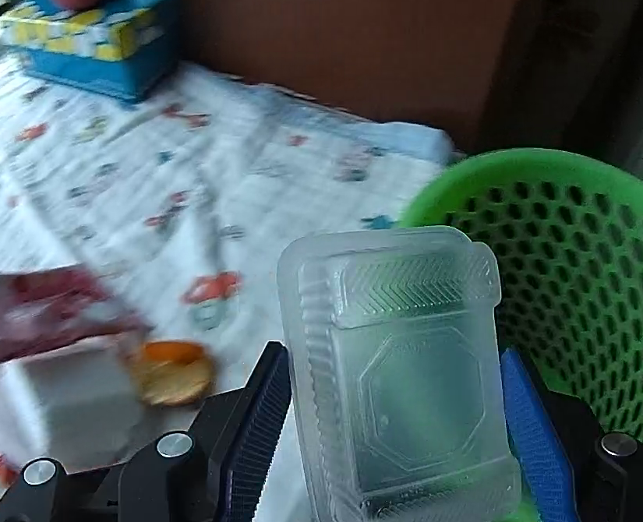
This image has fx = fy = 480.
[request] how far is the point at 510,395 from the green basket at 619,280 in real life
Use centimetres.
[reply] 30.7
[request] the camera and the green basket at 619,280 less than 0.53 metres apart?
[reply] Yes
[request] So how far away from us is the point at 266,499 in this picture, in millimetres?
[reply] 220
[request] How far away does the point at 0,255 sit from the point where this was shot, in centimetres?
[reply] 31.7
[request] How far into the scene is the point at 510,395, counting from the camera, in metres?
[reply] 0.108
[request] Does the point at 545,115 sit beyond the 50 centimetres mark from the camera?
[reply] Yes
